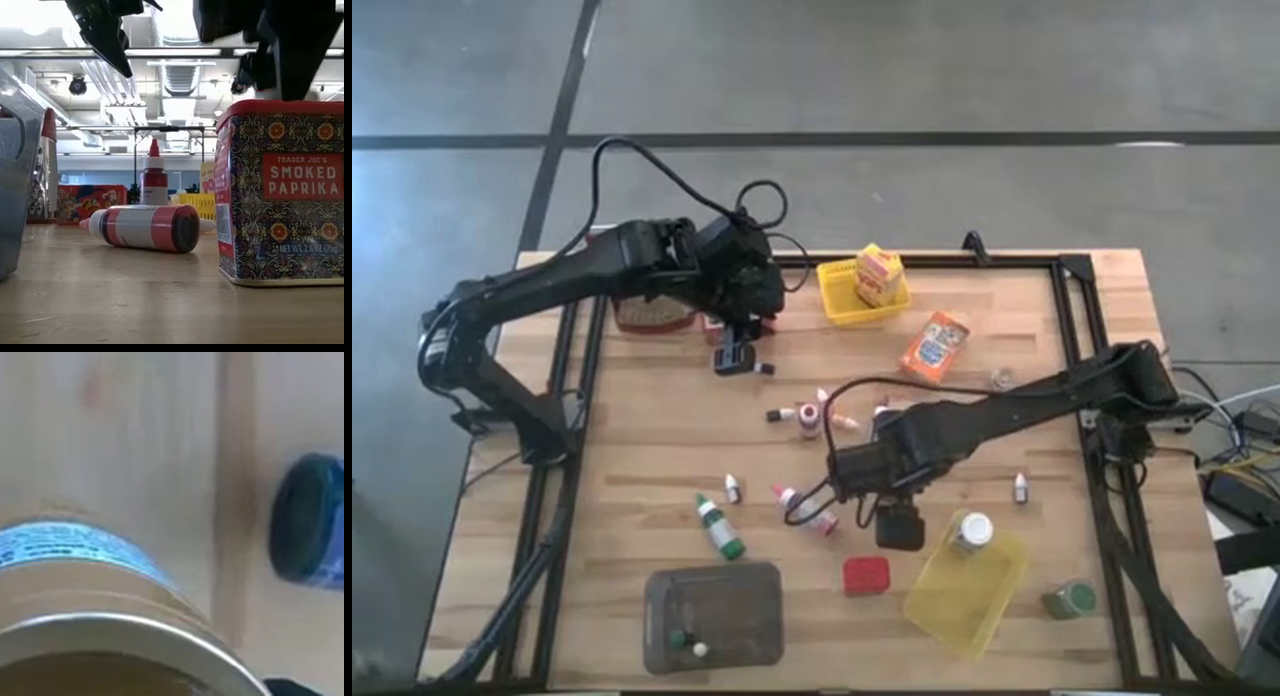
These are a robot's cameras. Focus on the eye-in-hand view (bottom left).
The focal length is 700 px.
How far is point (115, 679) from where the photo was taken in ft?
0.28

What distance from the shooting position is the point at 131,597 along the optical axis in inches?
3.55

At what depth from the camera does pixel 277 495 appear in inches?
8.31

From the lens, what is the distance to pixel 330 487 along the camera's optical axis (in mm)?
185

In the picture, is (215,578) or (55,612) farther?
(215,578)

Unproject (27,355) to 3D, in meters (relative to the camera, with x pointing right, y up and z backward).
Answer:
(-0.040, 0.046, -0.193)

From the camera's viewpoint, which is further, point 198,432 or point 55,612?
point 198,432

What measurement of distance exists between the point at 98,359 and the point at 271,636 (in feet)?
0.32

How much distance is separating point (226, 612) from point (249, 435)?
52mm

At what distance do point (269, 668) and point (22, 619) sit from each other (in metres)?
0.15

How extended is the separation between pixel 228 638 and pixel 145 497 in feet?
0.16

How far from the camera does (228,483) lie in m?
0.21

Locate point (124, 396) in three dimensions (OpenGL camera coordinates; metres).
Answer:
(-0.014, 0.035, -0.200)

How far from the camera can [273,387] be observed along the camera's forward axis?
8.21 inches

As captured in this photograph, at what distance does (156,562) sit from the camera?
0.21 metres

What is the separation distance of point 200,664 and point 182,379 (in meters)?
0.13

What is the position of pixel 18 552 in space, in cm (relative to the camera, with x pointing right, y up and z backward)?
(-2.4, -0.4, -10.8)

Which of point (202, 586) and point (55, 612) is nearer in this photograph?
point (55, 612)

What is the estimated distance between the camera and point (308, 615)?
222 millimetres

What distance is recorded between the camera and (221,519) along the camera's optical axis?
8.33 inches

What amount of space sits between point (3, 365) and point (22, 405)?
0.46 inches
